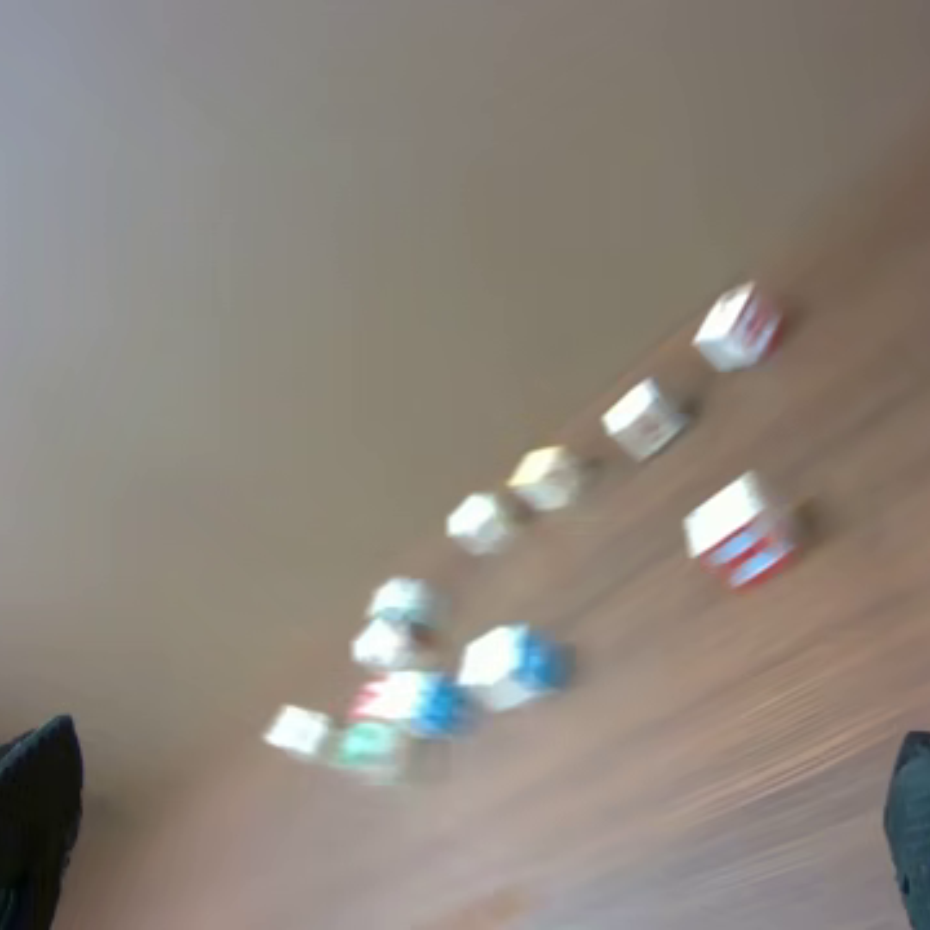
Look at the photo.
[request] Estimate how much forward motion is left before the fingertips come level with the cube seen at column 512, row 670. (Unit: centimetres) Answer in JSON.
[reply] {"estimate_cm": 27.7}
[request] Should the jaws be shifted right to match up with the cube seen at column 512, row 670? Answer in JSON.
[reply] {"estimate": true}
